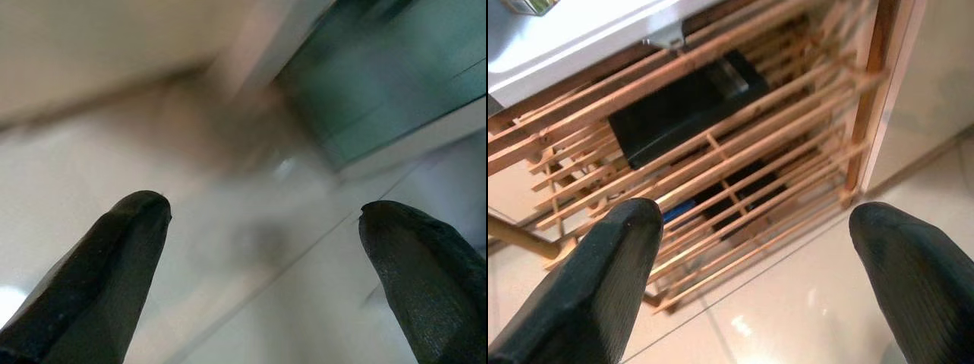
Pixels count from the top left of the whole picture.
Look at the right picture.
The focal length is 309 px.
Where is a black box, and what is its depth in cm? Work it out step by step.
Pixel: (682, 106)
Edge pixels: (619, 144), (753, 67)
Size in pixels = √((753 - 619)² + (144 - 67)²) = 155 px
Real size ≈ 24.2 cm
Depth = focal length × real size / size in pixels = 309 × 24.2 / 155 = 48.2 cm
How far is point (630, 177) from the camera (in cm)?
45.7
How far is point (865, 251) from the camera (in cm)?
9.3
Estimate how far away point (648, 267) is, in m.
0.092
